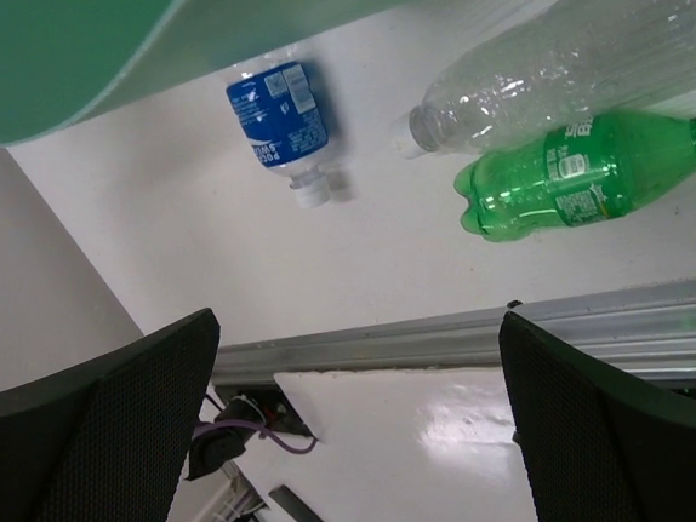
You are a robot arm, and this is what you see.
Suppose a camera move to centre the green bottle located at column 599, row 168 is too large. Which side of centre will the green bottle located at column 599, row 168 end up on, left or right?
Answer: left
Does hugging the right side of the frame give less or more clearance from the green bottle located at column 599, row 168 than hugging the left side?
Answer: less
